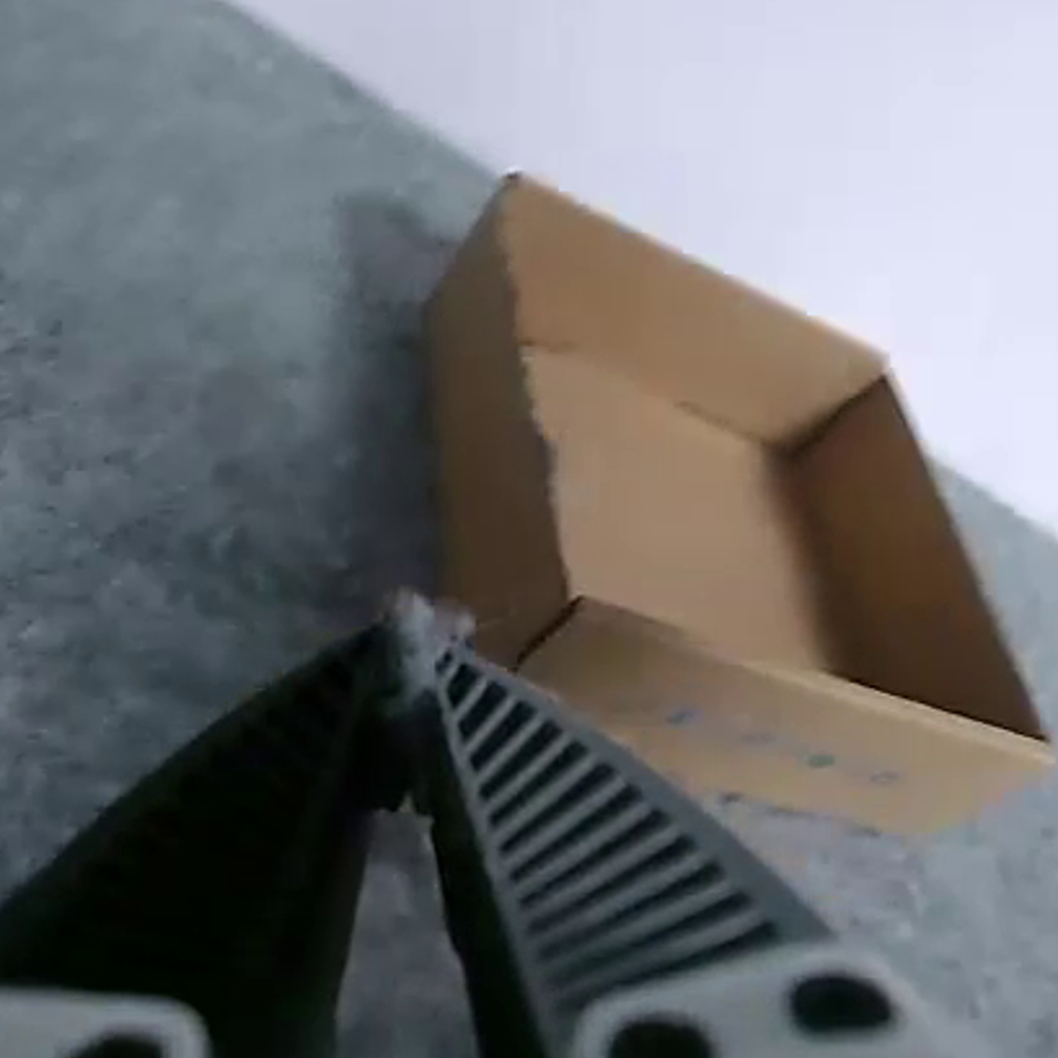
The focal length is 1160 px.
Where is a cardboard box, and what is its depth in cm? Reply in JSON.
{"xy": [702, 539], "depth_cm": 35.2}
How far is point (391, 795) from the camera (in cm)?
12.3
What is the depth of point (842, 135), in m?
0.406
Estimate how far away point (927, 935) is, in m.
0.298
